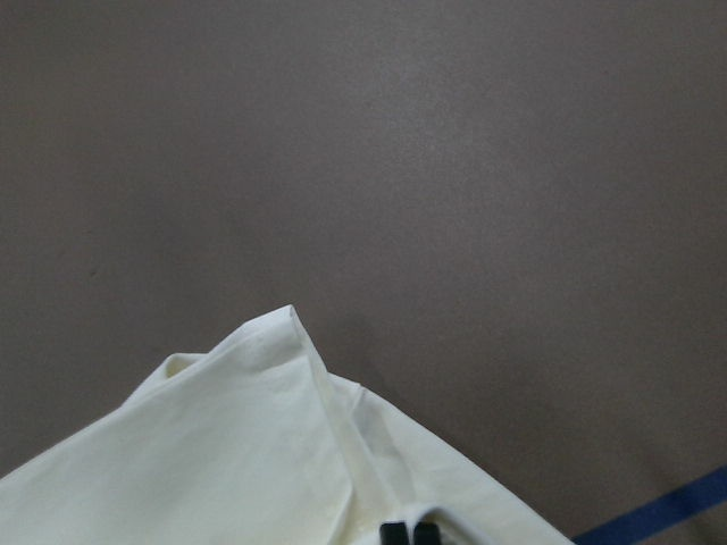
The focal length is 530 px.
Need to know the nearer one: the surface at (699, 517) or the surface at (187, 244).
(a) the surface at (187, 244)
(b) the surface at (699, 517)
b
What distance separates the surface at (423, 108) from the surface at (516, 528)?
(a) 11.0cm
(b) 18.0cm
b
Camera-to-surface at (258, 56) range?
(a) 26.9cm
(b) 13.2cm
a
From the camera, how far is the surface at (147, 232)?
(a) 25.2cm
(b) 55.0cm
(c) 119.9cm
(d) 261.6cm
a
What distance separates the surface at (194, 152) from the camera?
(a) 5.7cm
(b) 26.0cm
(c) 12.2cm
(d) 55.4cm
b
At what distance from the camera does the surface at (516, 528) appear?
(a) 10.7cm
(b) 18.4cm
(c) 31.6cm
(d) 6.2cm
b
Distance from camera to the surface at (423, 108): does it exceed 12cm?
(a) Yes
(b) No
a
